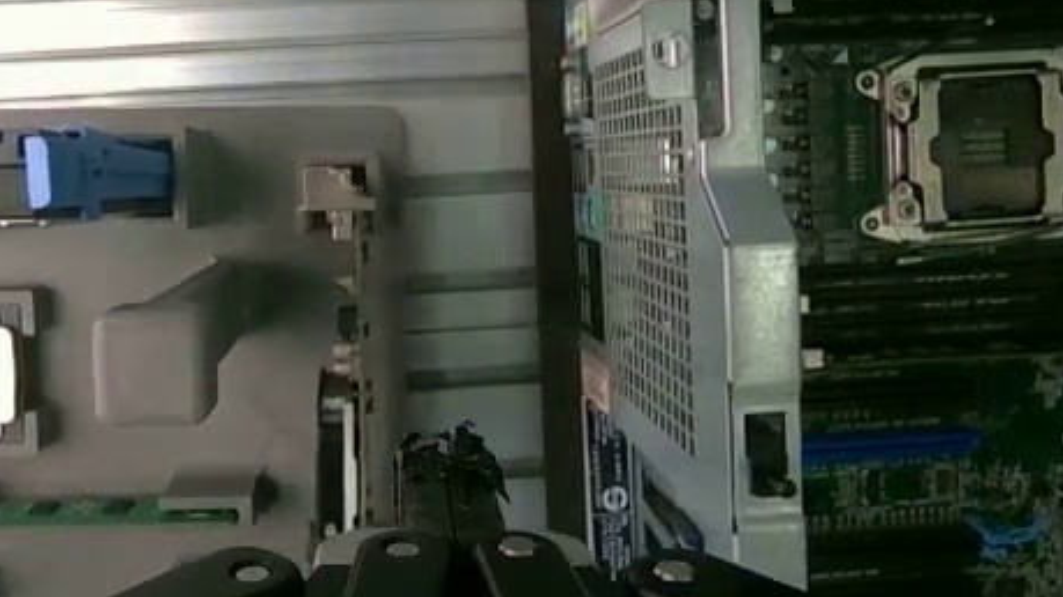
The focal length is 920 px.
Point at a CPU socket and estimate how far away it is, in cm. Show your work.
Location: (987, 133)
Edge pixels: (980, 53), (986, 238)
Span in pixels = sqrt((986 - 980)**2 + (238 - 53)**2) = 185 px
Physical span ~ 7.4 cm
Distance = focal length * physical span / span in pixels = 920 * 7.4 / 185 = 36.8 cm
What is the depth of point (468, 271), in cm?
37.6
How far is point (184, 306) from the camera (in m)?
0.232
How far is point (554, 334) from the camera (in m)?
0.361
